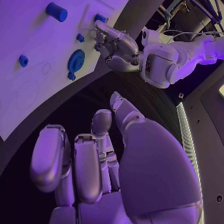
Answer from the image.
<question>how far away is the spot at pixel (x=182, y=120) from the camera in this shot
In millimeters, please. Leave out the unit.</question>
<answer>1977</answer>
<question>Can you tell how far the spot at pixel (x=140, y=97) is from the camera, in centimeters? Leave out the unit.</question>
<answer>158</answer>
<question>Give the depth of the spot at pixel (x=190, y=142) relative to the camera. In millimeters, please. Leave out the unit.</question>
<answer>1454</answer>
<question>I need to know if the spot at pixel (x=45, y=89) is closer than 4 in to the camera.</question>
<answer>Nope</answer>
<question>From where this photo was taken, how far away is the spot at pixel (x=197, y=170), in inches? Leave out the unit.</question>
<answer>40</answer>
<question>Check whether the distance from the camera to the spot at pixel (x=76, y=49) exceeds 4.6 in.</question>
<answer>Yep</answer>
